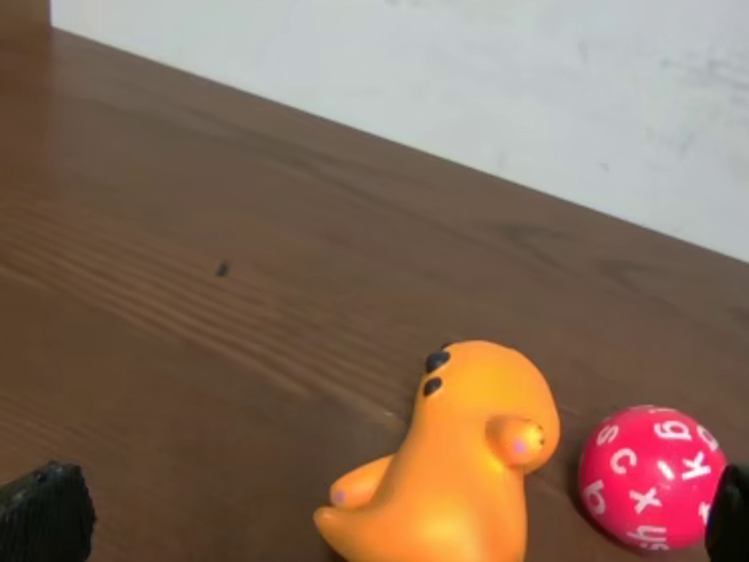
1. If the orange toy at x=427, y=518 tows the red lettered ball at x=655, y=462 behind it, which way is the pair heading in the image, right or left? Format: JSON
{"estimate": "left"}
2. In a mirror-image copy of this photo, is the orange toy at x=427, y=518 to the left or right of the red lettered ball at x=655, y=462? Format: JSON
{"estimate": "right"}
